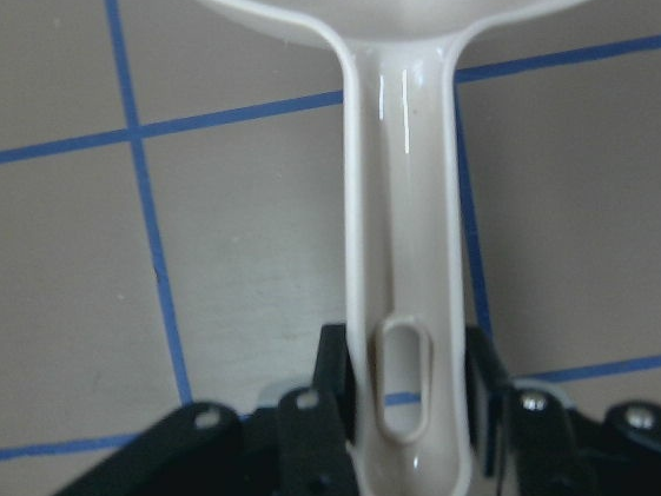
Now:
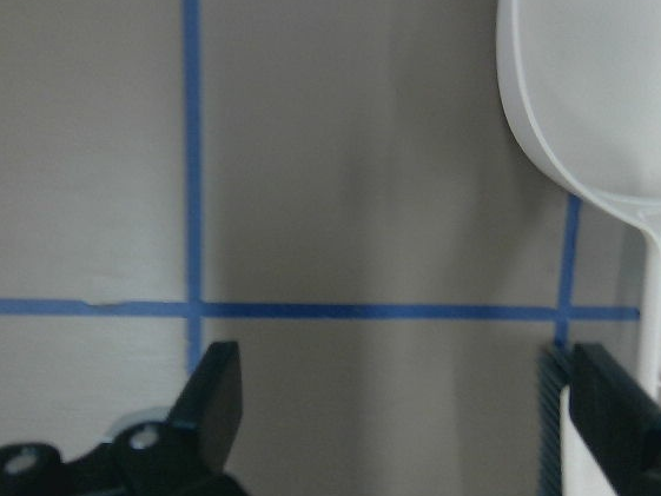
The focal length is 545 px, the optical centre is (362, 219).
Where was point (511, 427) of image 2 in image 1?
out of view
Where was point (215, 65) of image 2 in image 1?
[482, 202]
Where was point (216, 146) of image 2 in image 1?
[495, 263]
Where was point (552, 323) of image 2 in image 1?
out of view
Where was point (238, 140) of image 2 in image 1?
[511, 254]
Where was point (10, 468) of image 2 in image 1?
on the gripper
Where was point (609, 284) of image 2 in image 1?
out of view
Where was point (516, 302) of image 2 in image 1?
out of view
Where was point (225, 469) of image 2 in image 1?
out of view
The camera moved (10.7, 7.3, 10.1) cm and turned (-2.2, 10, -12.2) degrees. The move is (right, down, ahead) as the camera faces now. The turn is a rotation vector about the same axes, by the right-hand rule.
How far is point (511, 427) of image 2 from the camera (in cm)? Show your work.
Same point in image 1: out of view, so can't triangulate
Depth by eye ≈ 36.1 cm
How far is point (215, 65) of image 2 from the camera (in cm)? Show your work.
Same point in image 1: (482, 202)
Lens distortion: small
With the camera's turn undone = (482, 202) rotated by (2.2, -10, 12.2) degrees = (389, 197)
Disparity in x = 389 - 215 = 174 px
Pixels from centre = 389 - 362 = 27 px
Depth = (focal length * move right - pixels from centre * move ahead) / disparity = (545 * 10.7 - 27 * 10.1) / 174 = (5831.5 - 272.7) / 174 = 5558.8 / 174 = 31.9 cm
